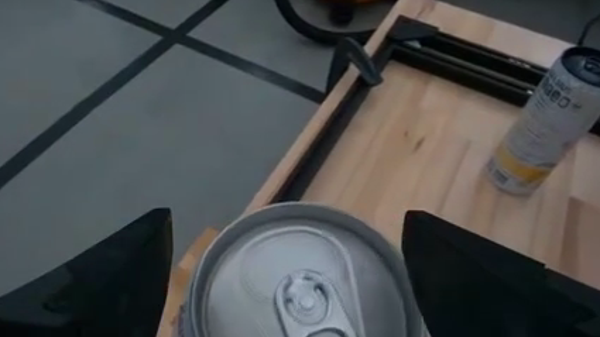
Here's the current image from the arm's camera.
(1) As seen in the photo, which lies farther from the camera: the point at (268,82) or the point at (23,189)?
Solution: point at (268,82)
(2) As seen in the photo, which lies farther from the camera: the point at (2,133) or the point at (554,43)?
Solution: point at (2,133)
(3) How far is the point at (2,133) from the point at (554,43), in meters? Just the number.
Solution: 1.68
(4) What is the distance between the camera and the point at (205,30), in meters? Just the number.
Solution: 2.06
(5) How far away does the point at (82,11) sit from the point where this was shot, in meters? Just the number.
Solution: 2.05
